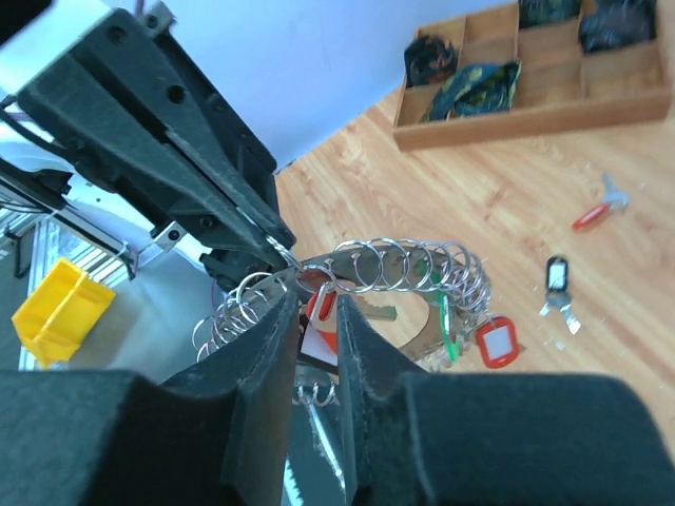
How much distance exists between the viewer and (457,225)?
1.827 ft

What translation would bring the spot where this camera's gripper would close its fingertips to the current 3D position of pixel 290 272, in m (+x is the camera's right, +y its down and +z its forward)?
(-0.011, -0.011, 0.017)

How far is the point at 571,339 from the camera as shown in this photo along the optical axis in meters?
0.43

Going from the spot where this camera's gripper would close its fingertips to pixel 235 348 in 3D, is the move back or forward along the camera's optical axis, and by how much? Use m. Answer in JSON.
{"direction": "back", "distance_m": 0.056}

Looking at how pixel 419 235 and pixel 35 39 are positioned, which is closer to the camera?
pixel 35 39

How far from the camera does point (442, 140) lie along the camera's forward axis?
0.62m

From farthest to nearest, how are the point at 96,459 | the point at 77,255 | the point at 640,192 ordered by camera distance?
the point at 77,255, the point at 640,192, the point at 96,459

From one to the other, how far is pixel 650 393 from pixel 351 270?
373 mm

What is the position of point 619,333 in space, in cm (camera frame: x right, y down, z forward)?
(29.0, 8.5, 41.3)

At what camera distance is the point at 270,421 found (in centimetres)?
7.6

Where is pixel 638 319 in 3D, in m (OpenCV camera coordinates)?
(0.309, 0.071, 0.412)

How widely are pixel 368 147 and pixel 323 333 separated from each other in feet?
1.86

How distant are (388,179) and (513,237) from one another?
0.713 feet

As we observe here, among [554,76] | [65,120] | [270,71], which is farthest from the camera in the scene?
[270,71]

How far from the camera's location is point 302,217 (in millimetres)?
691

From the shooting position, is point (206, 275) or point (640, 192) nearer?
point (640, 192)

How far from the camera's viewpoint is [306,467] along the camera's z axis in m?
0.47

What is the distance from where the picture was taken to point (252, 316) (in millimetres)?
173

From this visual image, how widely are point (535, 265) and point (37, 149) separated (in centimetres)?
55.1

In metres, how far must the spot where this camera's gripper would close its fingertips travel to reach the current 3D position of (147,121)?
0.11

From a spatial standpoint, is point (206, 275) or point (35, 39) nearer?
point (35, 39)

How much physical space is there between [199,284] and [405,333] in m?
0.39

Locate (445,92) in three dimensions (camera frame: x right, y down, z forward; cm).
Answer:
(16.9, -24.0, 62.0)

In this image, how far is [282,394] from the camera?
9.3 centimetres

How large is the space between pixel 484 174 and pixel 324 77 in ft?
1.18

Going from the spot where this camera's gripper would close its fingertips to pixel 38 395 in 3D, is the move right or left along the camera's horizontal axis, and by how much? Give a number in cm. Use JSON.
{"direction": "left", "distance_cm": 1.7}

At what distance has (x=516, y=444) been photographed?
0.03 m
